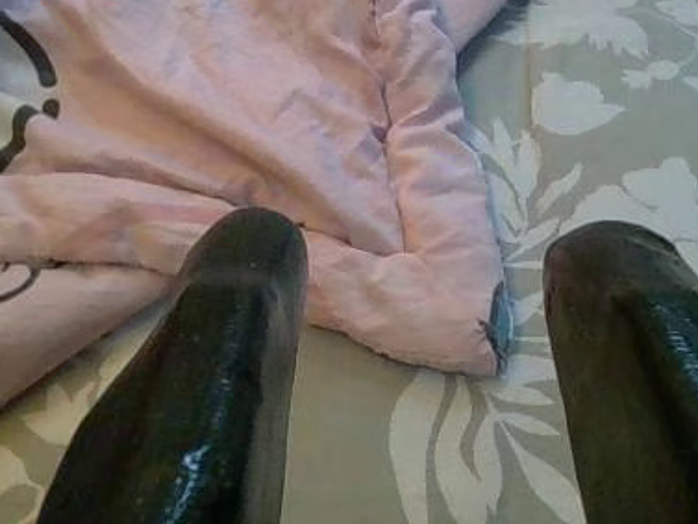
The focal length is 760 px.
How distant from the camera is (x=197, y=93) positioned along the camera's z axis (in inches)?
15.09

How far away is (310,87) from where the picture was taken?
1.285 feet

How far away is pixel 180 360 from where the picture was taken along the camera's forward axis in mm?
67

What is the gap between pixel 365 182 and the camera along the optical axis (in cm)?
36.4

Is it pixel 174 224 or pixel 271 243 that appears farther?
pixel 174 224

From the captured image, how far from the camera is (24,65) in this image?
0.41m

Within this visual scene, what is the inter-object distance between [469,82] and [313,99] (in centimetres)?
10.3

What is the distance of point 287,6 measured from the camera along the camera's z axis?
1.367 ft

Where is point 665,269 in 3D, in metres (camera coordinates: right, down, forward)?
(0.035, 0.001, 0.081)

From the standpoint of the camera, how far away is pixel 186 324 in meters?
0.07

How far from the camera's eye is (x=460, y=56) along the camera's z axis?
0.45 meters

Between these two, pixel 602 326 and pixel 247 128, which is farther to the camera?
pixel 247 128

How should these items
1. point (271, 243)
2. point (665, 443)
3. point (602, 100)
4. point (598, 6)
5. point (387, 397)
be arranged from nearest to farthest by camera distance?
point (665, 443)
point (271, 243)
point (387, 397)
point (602, 100)
point (598, 6)

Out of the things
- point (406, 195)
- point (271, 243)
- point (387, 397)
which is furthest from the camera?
point (406, 195)

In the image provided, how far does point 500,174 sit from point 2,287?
9.84 inches

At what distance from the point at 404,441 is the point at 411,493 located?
2.1 cm

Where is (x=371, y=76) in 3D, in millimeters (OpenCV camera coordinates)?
(11, -100, 396)

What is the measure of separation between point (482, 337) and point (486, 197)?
0.08 m

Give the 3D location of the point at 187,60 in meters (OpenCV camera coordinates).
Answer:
(-0.088, -0.109, 0.398)

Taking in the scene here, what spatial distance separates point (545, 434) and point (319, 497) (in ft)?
0.32

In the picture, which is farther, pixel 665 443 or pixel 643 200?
pixel 643 200

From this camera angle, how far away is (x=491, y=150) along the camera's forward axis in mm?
404

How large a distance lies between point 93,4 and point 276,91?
0.400 ft
